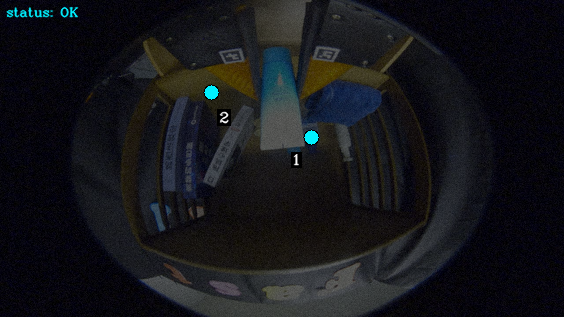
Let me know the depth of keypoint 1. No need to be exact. Roughly 460 mm from the viewpoint.
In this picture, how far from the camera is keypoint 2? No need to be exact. That's 282 mm.
